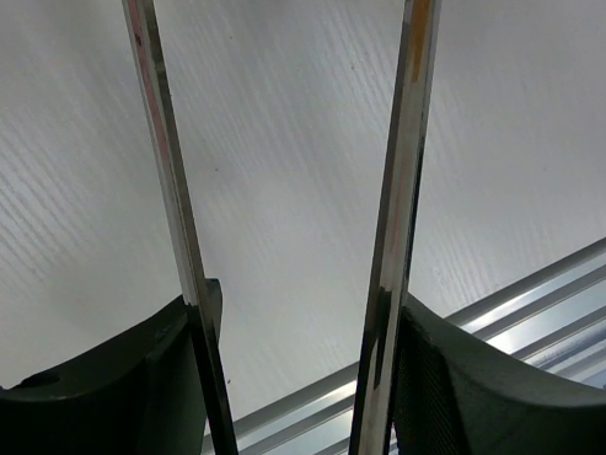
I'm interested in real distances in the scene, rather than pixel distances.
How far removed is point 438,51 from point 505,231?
102mm

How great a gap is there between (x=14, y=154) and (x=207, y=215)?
0.257 feet

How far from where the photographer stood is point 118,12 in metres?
0.17

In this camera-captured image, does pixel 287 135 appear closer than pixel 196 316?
No

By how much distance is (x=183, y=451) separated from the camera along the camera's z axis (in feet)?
0.34

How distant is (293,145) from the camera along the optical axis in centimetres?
20.5

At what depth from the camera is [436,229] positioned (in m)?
0.24

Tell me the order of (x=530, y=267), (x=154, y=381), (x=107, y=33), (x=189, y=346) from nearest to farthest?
1. (x=154, y=381)
2. (x=189, y=346)
3. (x=107, y=33)
4. (x=530, y=267)

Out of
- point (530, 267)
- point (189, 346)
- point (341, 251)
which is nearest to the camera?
point (189, 346)

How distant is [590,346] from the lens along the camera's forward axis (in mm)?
296

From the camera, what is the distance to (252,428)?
0.878 ft

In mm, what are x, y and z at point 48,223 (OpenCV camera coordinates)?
(-105, -2, 195)

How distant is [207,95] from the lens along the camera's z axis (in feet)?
0.62

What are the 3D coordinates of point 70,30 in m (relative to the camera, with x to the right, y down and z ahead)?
(-0.083, -0.070, 0.168)

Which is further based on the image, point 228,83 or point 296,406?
point 296,406

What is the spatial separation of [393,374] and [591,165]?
0.624 ft

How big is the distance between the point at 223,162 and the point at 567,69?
16.0 centimetres

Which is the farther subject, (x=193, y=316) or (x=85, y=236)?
(x=85, y=236)

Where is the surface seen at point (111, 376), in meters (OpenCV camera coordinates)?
(-0.030, 0.024, 0.075)

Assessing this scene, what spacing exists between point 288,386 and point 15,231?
0.15 metres

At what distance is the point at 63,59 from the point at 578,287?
28.2 cm

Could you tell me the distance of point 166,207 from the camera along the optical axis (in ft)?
0.67

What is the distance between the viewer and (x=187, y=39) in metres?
0.18
